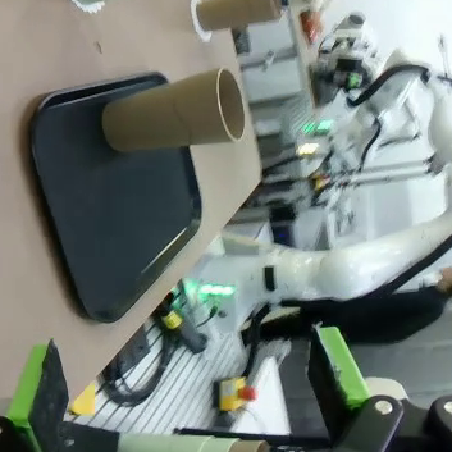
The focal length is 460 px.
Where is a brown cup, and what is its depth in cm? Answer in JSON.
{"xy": [195, 110], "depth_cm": 48.9}
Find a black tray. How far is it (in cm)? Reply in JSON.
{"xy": [124, 213], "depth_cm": 57.8}
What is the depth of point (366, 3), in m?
3.02
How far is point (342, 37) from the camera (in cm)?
115.6
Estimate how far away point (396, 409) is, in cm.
8.9
